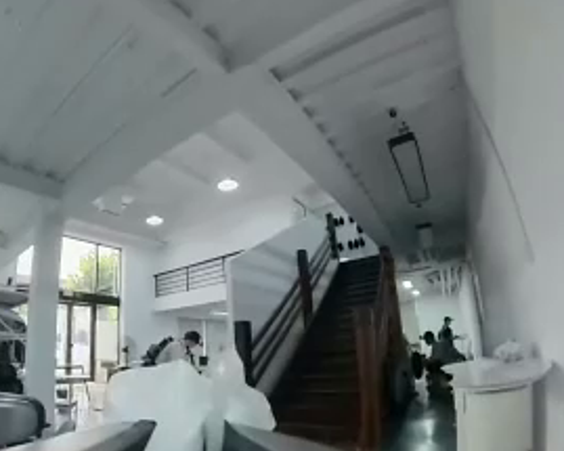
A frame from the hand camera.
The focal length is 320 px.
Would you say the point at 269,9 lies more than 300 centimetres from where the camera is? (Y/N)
N
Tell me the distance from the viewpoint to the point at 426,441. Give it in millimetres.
It's roughly 2780 millimetres from the lens.
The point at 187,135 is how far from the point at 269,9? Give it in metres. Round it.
They're about 0.91 metres apart.
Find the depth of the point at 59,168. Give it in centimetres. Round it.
It's about 242 centimetres away.
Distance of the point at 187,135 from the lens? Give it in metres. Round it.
It's about 2.02 metres away.
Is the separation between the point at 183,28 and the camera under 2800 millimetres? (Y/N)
Y
